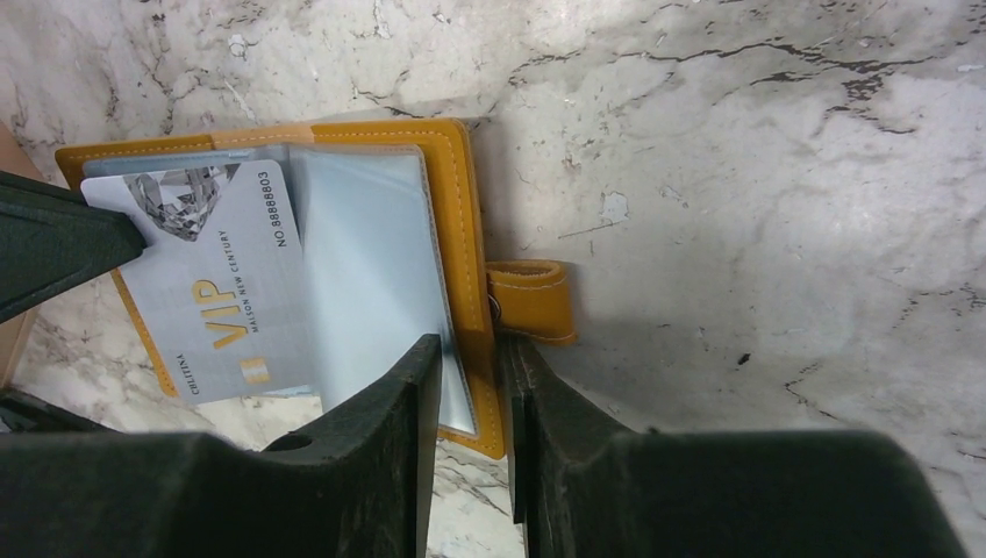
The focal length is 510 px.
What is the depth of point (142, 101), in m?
0.192
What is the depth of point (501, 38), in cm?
11.9
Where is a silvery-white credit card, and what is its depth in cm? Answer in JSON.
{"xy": [214, 279], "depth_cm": 15.9}
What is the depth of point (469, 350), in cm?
14.4
